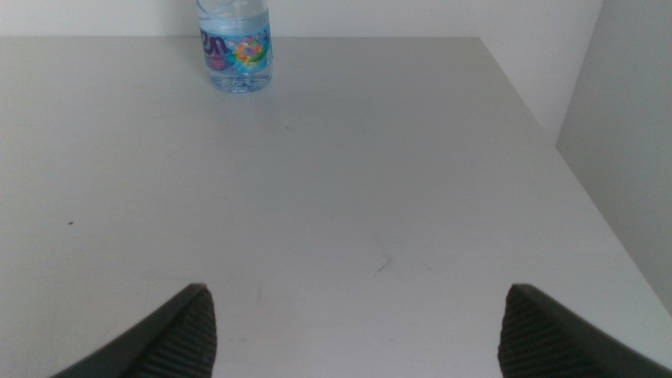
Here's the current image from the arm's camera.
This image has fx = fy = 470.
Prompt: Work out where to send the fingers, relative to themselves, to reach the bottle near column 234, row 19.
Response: Left by 100mm; up by 69mm; forward by 360mm.

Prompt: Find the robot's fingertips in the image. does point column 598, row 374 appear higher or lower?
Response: Lower.

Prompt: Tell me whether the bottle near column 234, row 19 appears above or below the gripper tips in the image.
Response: Above.

